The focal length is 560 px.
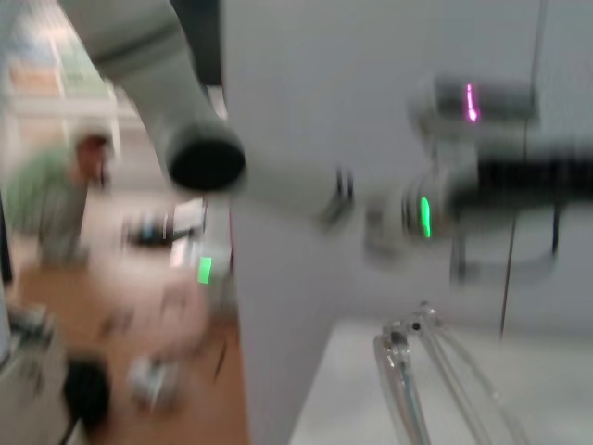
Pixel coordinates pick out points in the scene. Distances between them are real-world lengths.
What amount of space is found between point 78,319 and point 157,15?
1622 mm

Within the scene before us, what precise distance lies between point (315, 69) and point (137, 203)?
1946mm

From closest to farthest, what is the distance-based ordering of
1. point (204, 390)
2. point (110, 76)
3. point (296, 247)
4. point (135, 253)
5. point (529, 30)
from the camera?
point (110, 76), point (529, 30), point (296, 247), point (204, 390), point (135, 253)

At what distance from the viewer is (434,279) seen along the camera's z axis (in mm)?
761

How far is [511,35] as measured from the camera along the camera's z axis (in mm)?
658

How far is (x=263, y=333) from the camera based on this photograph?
841 mm

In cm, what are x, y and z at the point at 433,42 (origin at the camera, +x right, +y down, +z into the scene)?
(15.6, -21.8, 67.6)

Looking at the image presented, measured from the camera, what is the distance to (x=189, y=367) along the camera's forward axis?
1565 millimetres

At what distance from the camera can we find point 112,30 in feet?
1.170

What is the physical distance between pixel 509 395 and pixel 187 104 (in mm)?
482

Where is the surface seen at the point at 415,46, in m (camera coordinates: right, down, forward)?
(0.136, -0.214, 0.681)

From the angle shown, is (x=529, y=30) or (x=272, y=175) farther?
(x=529, y=30)

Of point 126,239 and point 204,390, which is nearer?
point 204,390

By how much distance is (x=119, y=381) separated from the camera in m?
1.517

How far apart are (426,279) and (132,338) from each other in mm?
1186

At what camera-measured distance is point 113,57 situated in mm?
360

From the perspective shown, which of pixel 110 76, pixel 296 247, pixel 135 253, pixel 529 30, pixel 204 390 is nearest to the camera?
pixel 110 76

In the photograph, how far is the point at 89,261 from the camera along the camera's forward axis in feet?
7.109

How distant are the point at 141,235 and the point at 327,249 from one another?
5.436ft

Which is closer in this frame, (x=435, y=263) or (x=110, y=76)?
(x=110, y=76)

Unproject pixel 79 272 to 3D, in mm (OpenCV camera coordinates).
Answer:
(-831, 178, 2101)

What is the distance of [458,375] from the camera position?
65.7 centimetres

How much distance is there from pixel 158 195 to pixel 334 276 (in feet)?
6.160
